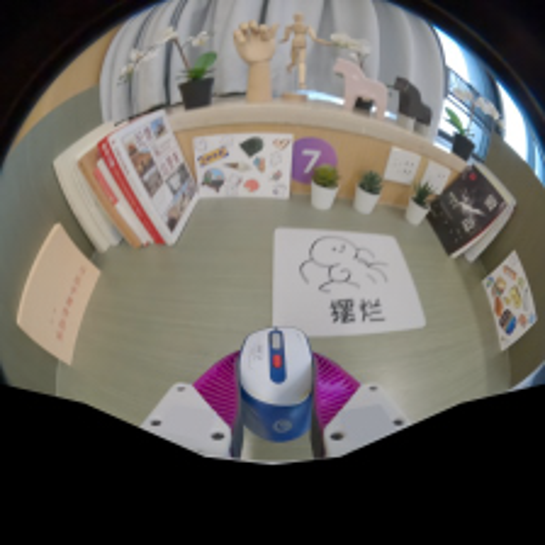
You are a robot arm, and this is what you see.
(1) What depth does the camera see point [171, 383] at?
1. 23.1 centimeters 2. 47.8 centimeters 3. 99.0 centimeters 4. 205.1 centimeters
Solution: 1
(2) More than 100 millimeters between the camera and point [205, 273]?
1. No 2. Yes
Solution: 2
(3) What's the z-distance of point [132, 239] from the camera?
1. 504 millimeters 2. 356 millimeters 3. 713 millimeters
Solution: 2
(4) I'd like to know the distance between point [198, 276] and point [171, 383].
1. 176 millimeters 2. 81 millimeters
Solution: 1
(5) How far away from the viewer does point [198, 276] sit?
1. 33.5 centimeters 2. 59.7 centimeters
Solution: 1
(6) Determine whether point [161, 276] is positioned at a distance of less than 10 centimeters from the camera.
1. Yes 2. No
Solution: 2
